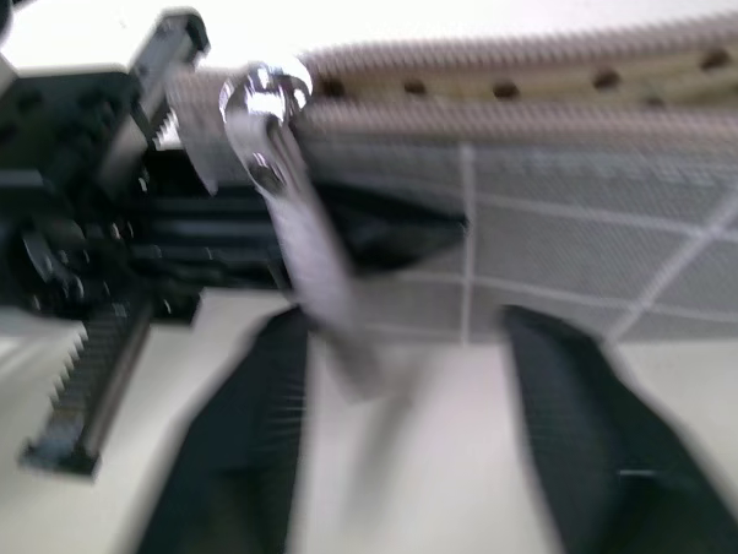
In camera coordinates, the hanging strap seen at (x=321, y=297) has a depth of 10.0 cm.
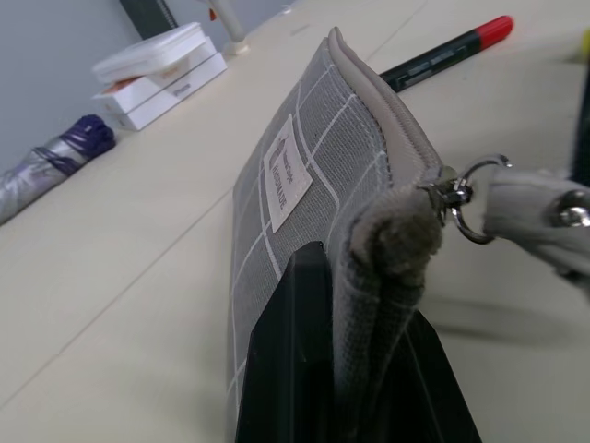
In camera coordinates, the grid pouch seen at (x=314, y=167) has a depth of 12.3 cm.
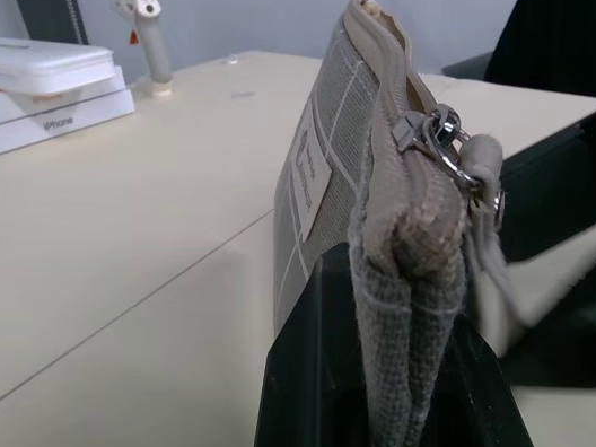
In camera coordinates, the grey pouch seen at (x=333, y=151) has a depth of 12.7 cm.
